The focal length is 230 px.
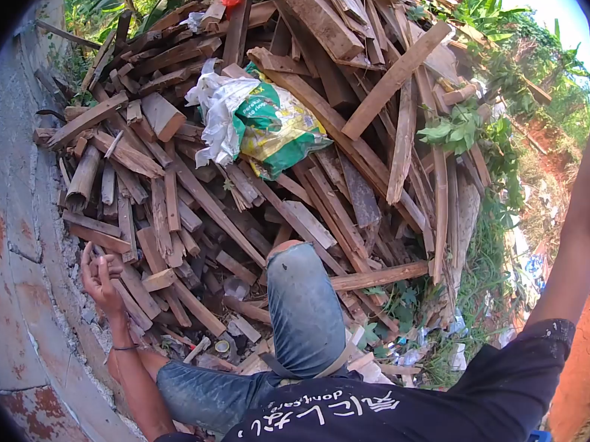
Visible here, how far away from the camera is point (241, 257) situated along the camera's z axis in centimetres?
119.1

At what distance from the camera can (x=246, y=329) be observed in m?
1.10

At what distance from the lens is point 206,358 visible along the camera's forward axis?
2.399 ft

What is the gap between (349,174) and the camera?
829mm

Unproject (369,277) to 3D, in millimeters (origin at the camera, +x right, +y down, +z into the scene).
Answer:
(297, 227, 868)

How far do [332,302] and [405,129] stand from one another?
1.780 feet

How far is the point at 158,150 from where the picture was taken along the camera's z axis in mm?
772

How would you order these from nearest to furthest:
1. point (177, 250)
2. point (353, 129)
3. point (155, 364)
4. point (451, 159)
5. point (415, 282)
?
point (155, 364), point (353, 129), point (177, 250), point (451, 159), point (415, 282)

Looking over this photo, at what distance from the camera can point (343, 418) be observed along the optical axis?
0.18 meters

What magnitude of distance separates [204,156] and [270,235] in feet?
2.39

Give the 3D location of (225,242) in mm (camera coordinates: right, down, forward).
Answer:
(-362, 110, 1163)

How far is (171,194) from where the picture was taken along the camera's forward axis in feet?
2.61

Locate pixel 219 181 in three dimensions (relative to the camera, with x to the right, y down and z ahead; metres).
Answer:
(-0.391, -0.202, 1.135)

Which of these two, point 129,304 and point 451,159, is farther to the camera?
point 451,159

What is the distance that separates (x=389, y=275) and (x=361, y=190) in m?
0.36

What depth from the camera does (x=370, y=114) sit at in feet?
2.09

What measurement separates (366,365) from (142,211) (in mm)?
1158

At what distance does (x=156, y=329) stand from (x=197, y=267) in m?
0.37

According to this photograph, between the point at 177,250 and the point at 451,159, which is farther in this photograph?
the point at 451,159

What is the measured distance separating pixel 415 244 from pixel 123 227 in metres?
1.60

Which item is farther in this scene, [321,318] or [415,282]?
[415,282]

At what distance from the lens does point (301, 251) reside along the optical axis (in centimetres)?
38.4

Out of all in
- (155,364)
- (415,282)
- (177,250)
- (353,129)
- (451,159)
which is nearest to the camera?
(155,364)
